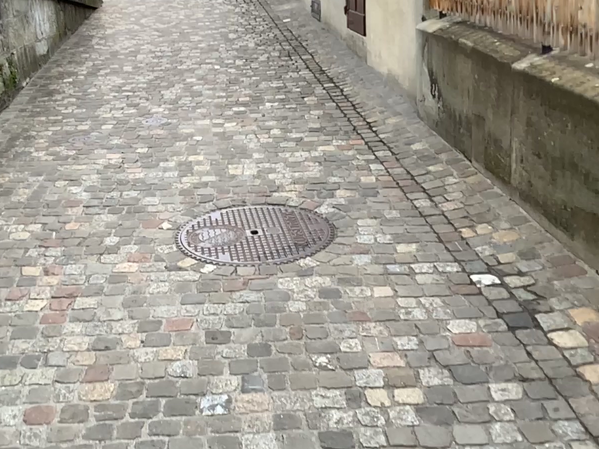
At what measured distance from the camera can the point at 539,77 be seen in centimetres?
350

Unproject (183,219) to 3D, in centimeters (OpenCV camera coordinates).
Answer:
(-58, -2, 394)

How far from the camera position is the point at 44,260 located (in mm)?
3491

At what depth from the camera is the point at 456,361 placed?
2.68m

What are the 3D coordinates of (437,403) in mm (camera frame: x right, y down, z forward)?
(412, 535, 2464)

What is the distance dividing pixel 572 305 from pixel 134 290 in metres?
1.67

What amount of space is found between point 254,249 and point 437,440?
149cm

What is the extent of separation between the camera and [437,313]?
2.99 m

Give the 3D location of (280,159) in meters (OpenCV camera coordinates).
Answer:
(-0.11, -0.39, 4.78)

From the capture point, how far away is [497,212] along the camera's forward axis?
3.87 m

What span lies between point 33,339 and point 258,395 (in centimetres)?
91

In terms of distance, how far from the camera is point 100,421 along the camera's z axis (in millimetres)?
2367

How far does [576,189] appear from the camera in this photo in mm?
3260

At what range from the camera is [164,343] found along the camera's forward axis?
2809mm

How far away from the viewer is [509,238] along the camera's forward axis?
359 cm
